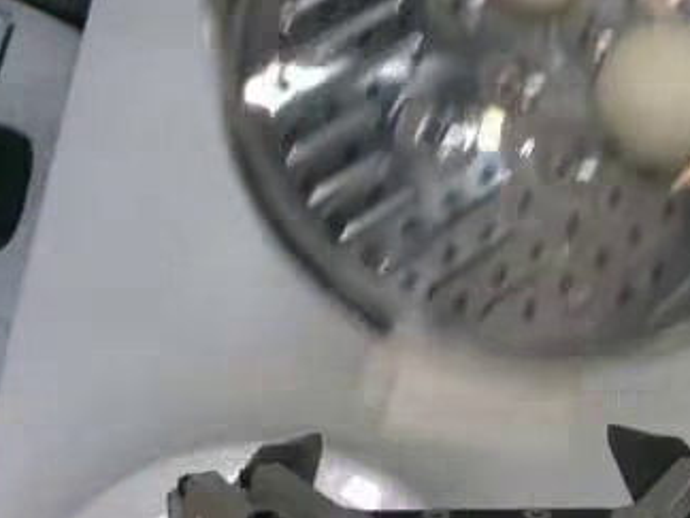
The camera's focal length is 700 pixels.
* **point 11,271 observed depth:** 38.9 inches
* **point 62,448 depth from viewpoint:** 18.2 inches
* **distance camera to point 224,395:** 18.7 inches
